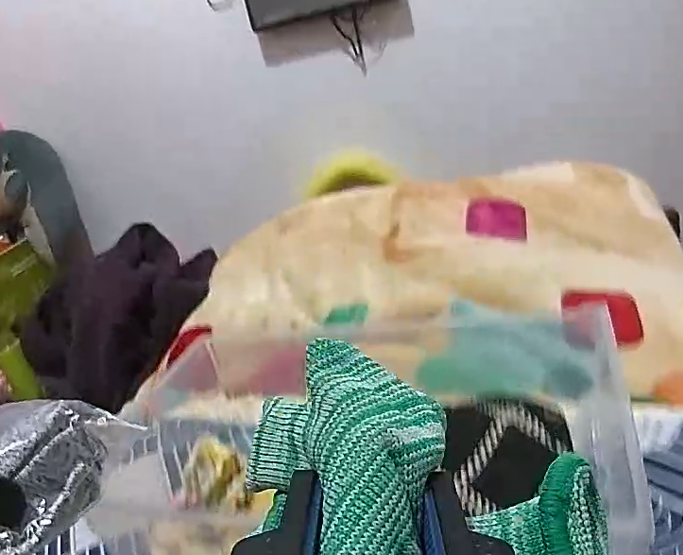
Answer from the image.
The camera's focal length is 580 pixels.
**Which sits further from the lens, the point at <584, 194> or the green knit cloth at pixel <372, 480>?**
the point at <584, 194>

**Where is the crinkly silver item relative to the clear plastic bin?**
The crinkly silver item is next to the clear plastic bin, on its left.

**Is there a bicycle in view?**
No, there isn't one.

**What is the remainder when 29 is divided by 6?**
The remainder is 5, since 6 times 4 is 24.

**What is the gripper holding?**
A green and white knitted item.

